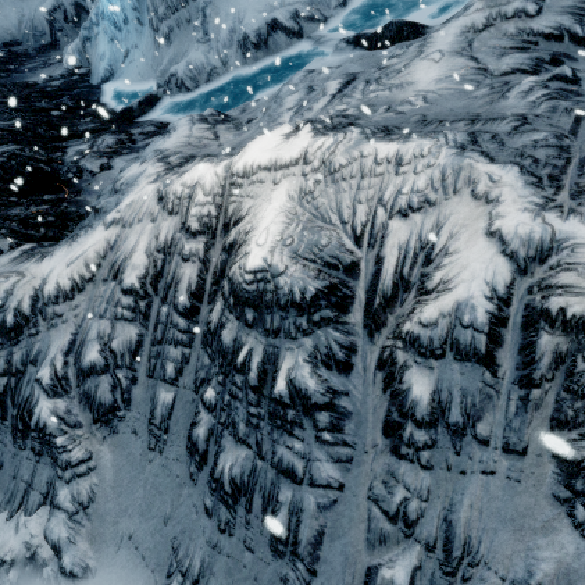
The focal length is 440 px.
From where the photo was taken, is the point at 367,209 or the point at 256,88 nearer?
the point at 367,209

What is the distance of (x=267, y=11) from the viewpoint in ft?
30.8

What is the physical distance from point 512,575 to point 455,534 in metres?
0.33

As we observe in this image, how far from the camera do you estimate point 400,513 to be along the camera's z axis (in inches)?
107

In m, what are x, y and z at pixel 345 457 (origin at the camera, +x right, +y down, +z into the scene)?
(0.37, 1.12, 3.06)

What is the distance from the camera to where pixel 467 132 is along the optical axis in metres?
3.33

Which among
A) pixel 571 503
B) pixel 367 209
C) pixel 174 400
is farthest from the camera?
pixel 174 400

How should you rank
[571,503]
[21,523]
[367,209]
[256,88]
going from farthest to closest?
[256,88] > [21,523] > [367,209] > [571,503]

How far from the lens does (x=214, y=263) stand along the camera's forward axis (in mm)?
4277

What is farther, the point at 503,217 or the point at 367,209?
the point at 367,209

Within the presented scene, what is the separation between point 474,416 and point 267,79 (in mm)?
8898

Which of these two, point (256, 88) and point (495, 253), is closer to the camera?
point (495, 253)

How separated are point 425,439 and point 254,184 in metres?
2.59

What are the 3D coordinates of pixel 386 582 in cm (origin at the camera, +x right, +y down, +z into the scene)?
(57, 169, 264)

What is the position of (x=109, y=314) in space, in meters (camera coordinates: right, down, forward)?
(-1.91, 0.22, 4.97)

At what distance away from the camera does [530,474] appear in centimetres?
230

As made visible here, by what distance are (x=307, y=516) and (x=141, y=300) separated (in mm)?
2762

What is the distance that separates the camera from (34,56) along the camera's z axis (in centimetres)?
1828

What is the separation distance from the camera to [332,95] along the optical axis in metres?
6.10

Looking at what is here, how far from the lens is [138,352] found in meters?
4.72

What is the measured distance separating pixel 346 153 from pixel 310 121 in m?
0.82

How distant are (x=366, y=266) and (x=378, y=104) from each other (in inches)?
101

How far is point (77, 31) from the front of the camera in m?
18.6
